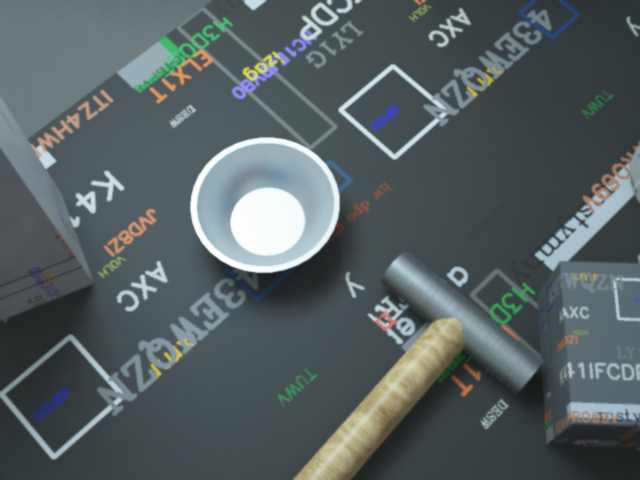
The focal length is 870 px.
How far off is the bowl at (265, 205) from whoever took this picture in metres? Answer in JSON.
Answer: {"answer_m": 0.598}
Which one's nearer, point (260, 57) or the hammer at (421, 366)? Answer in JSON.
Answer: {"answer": "hammer at (421, 366)"}
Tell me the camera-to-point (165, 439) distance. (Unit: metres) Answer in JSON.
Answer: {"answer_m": 0.539}
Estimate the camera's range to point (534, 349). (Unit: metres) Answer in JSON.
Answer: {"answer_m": 0.561}
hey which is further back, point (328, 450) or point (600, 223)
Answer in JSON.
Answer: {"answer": "point (600, 223)"}
